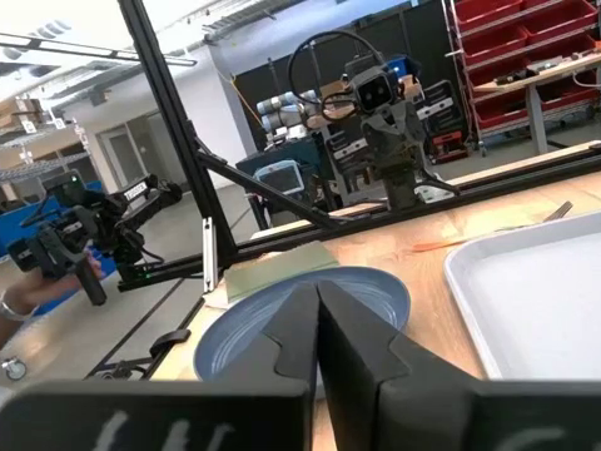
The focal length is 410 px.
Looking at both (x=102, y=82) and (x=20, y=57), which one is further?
(x=102, y=82)

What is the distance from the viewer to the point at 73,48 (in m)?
4.104

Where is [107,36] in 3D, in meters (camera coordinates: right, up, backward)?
(-2.177, 2.117, -4.384)

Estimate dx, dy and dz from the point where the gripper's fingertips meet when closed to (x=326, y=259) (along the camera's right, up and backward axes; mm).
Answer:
(35, -33, -512)

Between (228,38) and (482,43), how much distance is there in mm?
2817

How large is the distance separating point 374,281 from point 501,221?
0.788ft

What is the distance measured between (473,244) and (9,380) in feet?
10.176

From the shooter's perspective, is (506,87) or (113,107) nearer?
(506,87)

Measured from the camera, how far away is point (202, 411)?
1.37 inches

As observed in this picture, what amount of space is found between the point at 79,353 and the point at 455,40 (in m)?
3.866

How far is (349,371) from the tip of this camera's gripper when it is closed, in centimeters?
3.8

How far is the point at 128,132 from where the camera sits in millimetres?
4865

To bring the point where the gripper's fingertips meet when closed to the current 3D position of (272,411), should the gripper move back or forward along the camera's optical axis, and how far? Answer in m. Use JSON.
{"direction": "back", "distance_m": 0.074}

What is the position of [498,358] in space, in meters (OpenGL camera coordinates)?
(0.161, -0.109, -0.340)

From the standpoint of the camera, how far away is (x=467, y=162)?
353.6 cm

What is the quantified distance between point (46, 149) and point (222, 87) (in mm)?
2068

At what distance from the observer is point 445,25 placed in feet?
11.664

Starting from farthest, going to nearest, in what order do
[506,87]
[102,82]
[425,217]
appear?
[102,82], [506,87], [425,217]

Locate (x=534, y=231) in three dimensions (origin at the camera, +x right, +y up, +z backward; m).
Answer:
(0.272, -0.007, -0.491)

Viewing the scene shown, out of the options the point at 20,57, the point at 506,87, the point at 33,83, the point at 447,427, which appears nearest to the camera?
the point at 447,427

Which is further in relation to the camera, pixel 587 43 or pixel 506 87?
pixel 587 43

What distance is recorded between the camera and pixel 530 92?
2.928 meters

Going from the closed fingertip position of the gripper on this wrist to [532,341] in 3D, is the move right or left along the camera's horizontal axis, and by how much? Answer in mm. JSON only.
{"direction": "right", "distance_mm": 190}

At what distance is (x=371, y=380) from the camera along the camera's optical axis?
6.1cm

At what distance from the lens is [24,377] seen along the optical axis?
253.4cm

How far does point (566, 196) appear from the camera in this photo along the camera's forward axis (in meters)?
0.604

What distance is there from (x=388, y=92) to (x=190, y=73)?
15.634ft
